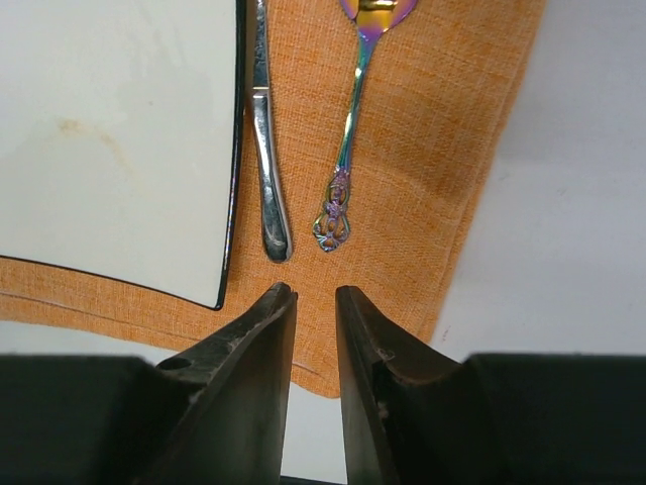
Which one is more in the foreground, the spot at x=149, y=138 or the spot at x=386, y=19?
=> spot at x=386, y=19
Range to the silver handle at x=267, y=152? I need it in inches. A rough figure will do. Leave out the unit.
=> 8
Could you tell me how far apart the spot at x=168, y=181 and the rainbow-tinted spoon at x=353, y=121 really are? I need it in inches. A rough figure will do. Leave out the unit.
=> 4
